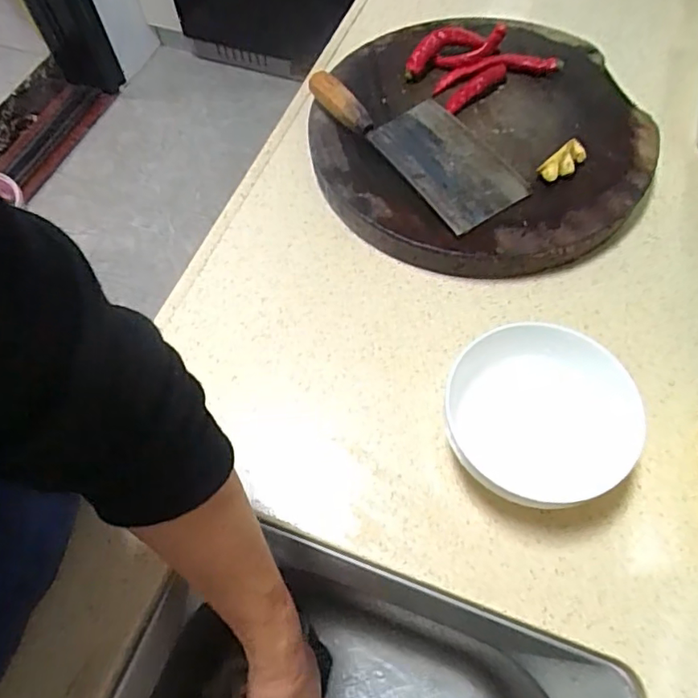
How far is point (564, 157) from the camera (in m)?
0.561
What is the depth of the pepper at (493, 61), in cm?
64.5
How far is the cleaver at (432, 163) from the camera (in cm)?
59.5
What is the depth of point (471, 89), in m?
0.623
